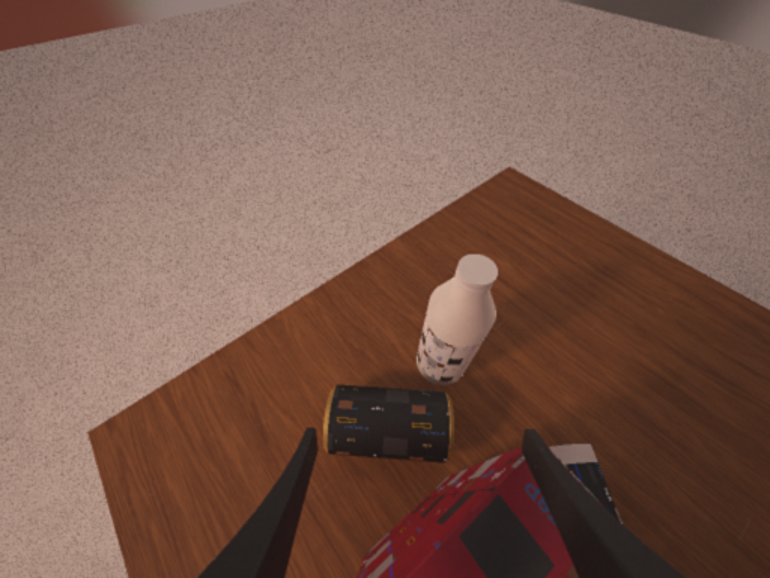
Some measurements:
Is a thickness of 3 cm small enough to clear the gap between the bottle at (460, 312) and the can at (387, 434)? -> no
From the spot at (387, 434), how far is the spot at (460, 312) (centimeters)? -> 13
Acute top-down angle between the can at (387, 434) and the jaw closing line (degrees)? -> 3
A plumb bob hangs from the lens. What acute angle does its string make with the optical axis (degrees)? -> 35
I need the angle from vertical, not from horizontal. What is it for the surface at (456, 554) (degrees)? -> 90
